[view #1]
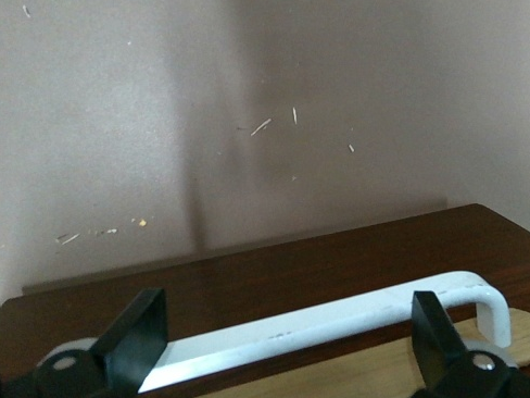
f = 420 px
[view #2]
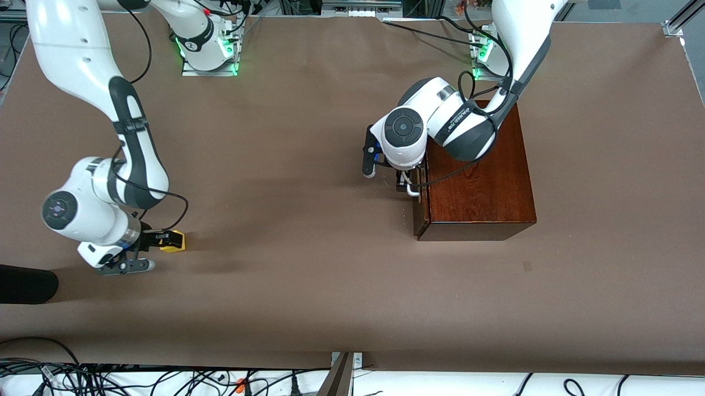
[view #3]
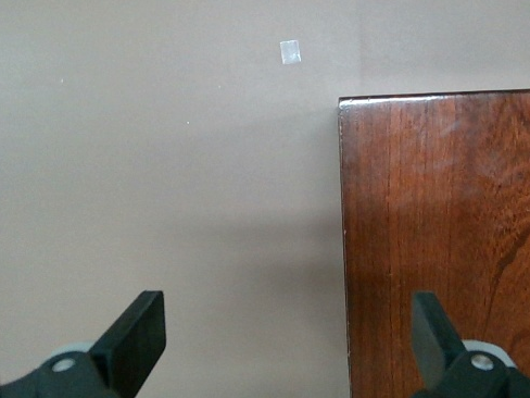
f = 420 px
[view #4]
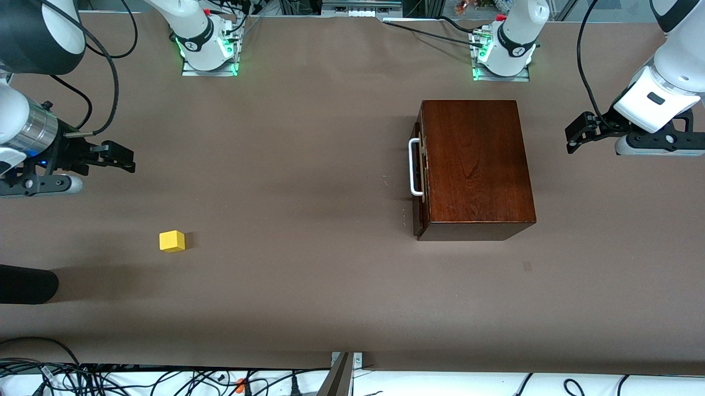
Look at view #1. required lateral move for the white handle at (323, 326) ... right
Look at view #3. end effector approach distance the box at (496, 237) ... 7.1 inches
